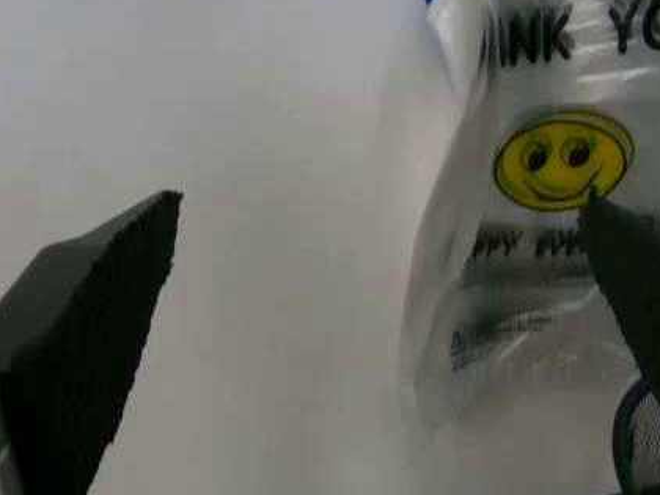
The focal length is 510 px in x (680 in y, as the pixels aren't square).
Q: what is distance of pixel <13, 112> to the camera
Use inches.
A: About 15.7 inches.
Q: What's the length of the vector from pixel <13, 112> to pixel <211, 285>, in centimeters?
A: About 18.9 centimeters.
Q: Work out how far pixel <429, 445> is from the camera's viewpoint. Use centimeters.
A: About 53.2 centimeters.
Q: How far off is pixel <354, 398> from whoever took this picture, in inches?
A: About 20.0 inches.
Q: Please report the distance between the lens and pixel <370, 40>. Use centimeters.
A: About 42.1 centimeters.
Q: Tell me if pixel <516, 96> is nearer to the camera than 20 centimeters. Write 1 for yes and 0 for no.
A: 0
